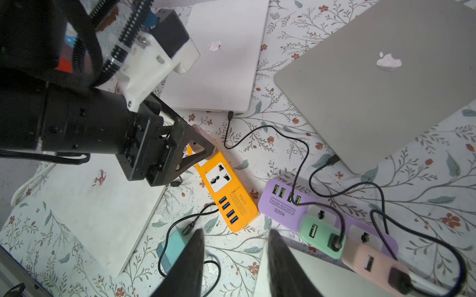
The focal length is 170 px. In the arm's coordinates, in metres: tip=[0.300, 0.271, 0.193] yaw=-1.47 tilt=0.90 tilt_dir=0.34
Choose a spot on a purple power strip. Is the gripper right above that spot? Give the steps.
Purple power strip: pixel (283, 208)
Where the gripper would land: (270, 228)
Offset right in the image ≈ 0.022 m
Offset up in the image ≈ 0.025 m
Image right, in the arm's axes = (cos(yaw), sin(yaw)) = (cos(-1.47), sin(-1.47)) = (0.101, -0.995)
Image up, in the arm's axes = (-sin(yaw), cos(yaw)) = (0.995, 0.101)
Move = offset right · image right + offset up · image up = 0.022 · (0.101, -0.995) + 0.025 · (0.995, 0.101) = (0.027, -0.019) m
Goal = tip + move = (0.300, 0.271) + (0.027, -0.019) = (0.327, 0.252) m
Length of the move = √(0.027² + (-0.019)²) = 0.033 m
Lined up (within 0.02 m)? 0.033 ≥ 0.02, so no
